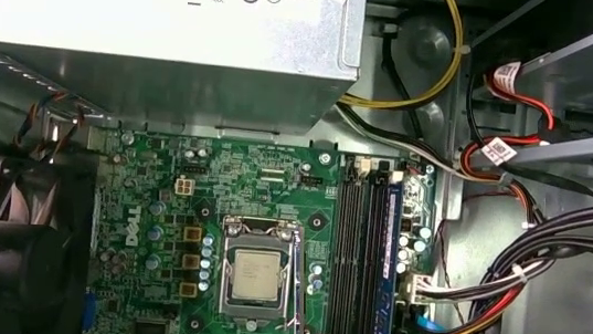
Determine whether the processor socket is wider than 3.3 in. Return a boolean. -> false
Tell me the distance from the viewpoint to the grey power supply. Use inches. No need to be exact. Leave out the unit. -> 6
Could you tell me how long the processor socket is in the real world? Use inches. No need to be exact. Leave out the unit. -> 3
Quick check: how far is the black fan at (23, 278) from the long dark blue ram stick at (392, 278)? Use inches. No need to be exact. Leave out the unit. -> 8
